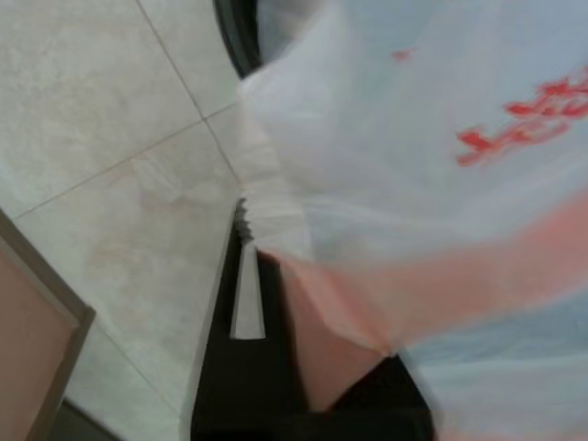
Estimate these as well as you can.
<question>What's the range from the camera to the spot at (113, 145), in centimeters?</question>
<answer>54.8 centimeters</answer>
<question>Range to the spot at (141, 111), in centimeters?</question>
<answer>53.1 centimeters</answer>
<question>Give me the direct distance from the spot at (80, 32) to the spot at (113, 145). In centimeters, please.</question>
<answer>13.6 centimeters</answer>
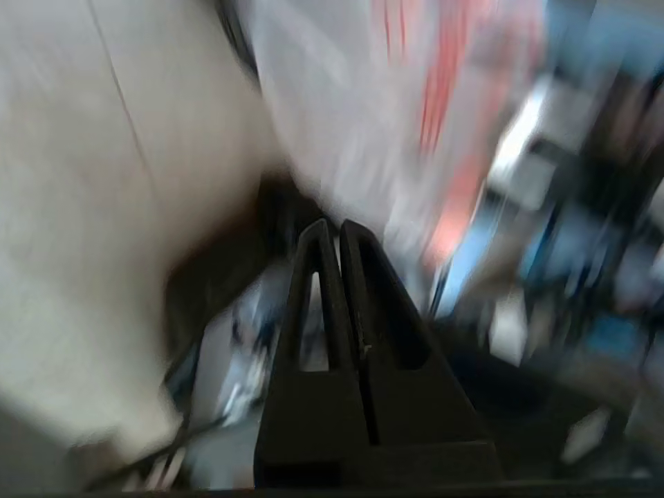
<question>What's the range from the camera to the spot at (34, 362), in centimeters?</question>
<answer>81.1 centimeters</answer>
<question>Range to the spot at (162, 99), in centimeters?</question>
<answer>64.9 centimeters</answer>
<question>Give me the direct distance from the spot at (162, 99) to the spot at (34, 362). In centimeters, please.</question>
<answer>56.7 centimeters</answer>
